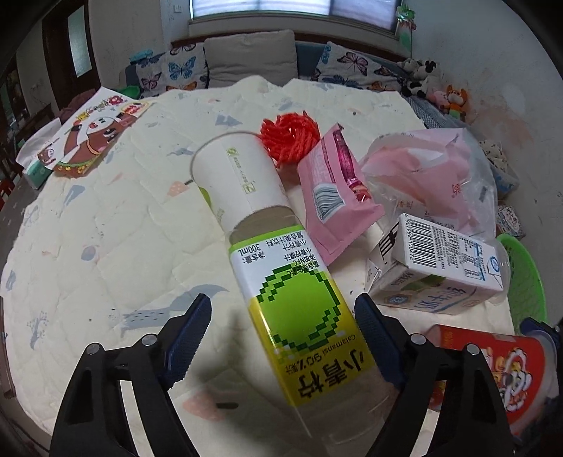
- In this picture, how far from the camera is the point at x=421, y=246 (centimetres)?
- 11 cm.
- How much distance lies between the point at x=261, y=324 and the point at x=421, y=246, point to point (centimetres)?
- 10 cm.
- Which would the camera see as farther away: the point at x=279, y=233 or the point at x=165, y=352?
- The point at x=279, y=233.
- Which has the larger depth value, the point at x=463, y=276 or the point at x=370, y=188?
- The point at x=370, y=188.
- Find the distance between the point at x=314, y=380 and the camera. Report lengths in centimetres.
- 9 cm.
